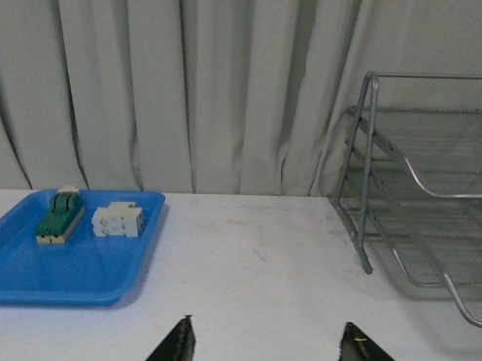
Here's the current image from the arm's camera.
breadth of the green-and-cream switch block (mm) = 57
Euclidean the rack near (365, 175)–the white breaker near (117, 220) (mm) = 400
the white breaker grip opening (mm) = 82
range to the rack (mm) = 585
